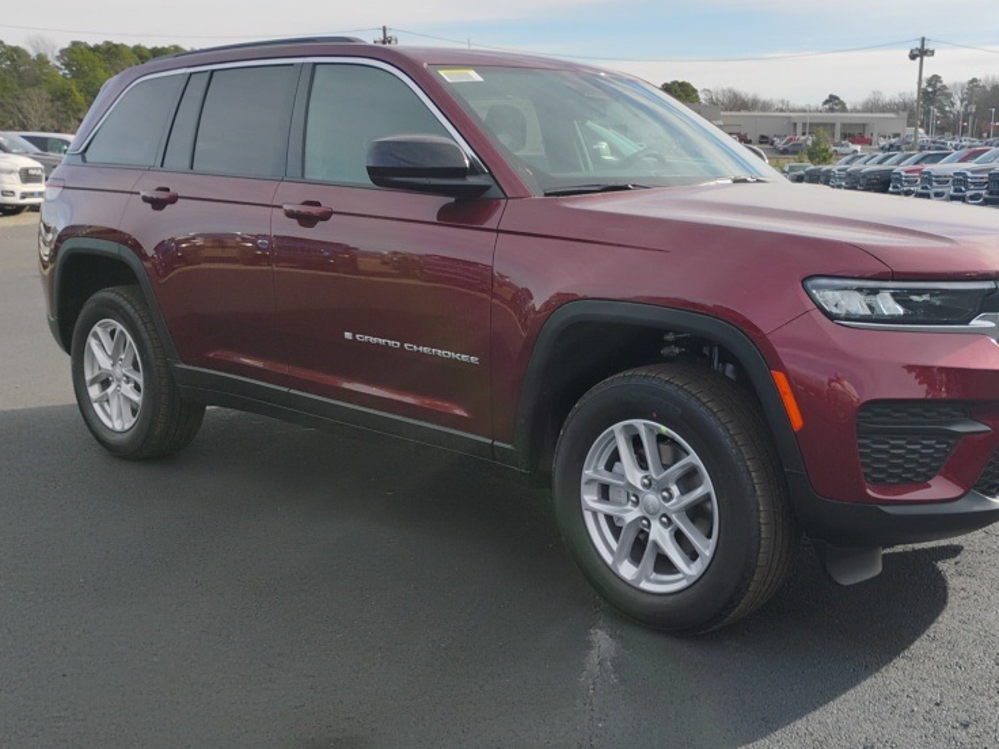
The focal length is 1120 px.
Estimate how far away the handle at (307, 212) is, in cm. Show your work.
Endpoints: (284, 215), (332, 211)
Physical size ≈ 17.2 cm
Apparent size = √((332 - 284)² + (215 - 211)²) = 48 px
Depth = focal length · physical size / apparent size = 1120 · 17.2 / 48 = 401.3 cm
